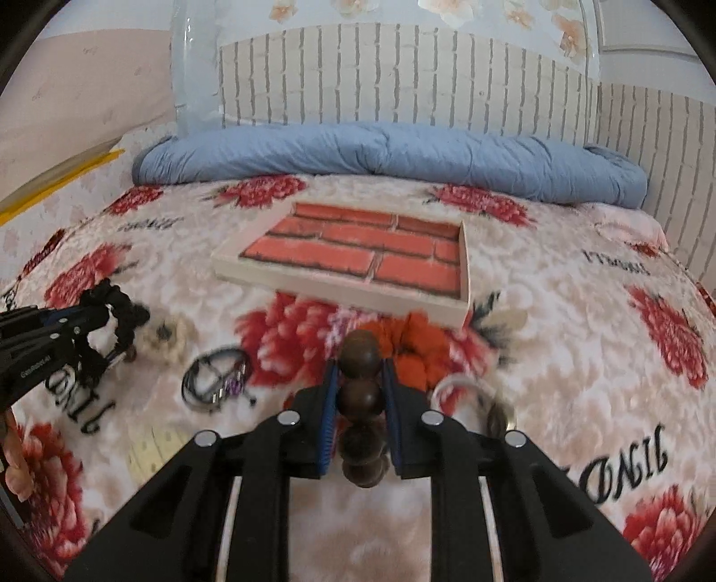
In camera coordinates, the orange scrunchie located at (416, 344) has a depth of 222 millimetres.
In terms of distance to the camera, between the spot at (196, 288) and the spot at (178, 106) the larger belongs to the spot at (178, 106).
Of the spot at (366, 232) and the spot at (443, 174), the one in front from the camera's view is the spot at (366, 232).
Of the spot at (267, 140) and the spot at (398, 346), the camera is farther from the spot at (267, 140).
